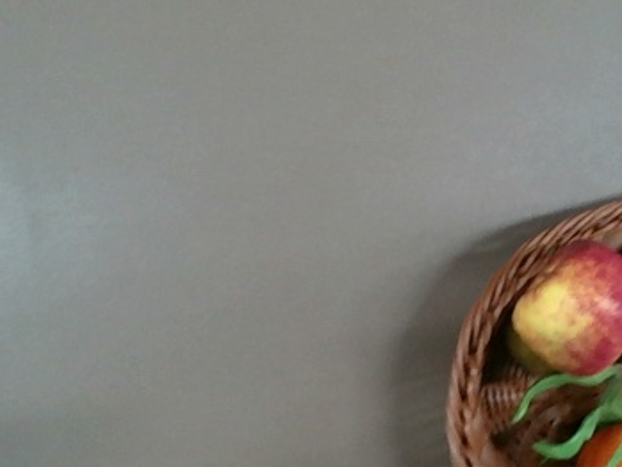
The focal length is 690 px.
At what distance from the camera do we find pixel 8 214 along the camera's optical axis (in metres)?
0.460

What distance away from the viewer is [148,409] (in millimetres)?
464

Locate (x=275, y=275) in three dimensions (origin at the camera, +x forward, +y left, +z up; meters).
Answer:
(0.467, 0.023, -0.029)

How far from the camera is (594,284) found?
1.139ft

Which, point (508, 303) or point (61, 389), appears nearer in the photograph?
point (508, 303)

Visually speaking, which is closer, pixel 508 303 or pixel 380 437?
pixel 508 303

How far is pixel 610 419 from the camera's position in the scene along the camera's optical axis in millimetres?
419

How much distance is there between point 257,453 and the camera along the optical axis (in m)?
0.467

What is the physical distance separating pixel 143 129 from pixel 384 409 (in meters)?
0.246

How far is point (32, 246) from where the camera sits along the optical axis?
1.511ft

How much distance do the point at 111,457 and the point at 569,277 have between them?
31.6cm

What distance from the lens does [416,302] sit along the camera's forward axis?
471 millimetres

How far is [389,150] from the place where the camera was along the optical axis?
47.0 centimetres

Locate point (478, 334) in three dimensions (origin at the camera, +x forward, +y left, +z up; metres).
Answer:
(0.405, -0.101, -0.061)

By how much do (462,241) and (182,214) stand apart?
18.9 centimetres

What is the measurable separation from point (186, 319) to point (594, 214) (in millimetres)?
270

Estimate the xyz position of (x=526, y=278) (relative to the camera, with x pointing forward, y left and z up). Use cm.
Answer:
(40.6, -13.0, -2.7)

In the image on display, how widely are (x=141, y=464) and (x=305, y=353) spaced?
0.428 ft

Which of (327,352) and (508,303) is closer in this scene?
(508,303)

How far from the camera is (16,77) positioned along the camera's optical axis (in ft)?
1.508

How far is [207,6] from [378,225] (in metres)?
0.181
